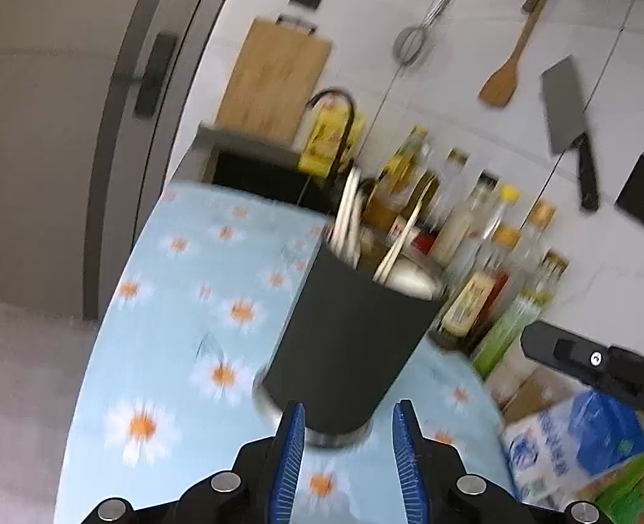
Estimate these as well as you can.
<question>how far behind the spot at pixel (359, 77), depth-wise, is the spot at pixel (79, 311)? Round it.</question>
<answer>about 22 cm</answer>
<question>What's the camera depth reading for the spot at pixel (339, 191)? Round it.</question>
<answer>about 108 cm</answer>
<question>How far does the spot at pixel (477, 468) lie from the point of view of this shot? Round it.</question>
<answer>about 33 cm</answer>
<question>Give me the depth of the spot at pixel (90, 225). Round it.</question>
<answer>about 122 cm</answer>
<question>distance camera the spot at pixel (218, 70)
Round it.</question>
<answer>about 106 cm</answer>
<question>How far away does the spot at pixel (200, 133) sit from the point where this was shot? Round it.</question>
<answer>about 112 cm</answer>
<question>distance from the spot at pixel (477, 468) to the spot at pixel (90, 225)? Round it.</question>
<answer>about 139 cm</answer>
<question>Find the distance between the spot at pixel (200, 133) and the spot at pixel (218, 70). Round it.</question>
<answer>about 21 cm</answer>
